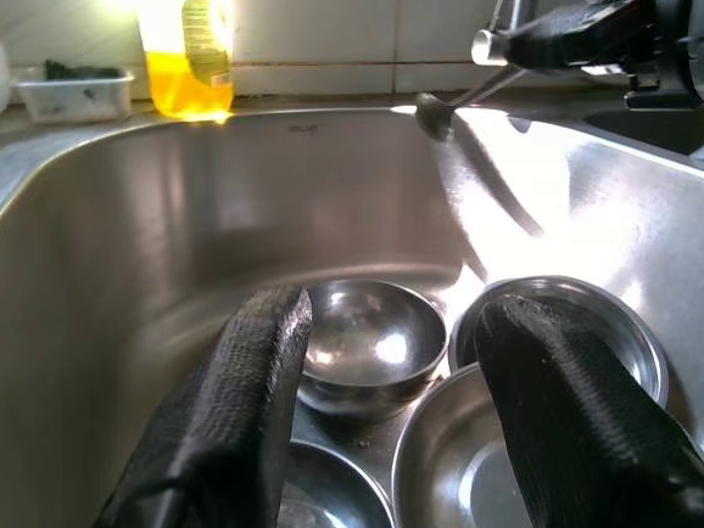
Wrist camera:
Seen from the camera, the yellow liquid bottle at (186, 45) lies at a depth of 0.419 metres.
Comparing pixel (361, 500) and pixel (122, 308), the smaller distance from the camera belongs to pixel (361, 500).
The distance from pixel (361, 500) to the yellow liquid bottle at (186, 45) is 0.381 metres.
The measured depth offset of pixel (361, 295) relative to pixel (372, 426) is 0.070 metres.
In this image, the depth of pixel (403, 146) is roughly 0.522 metres.
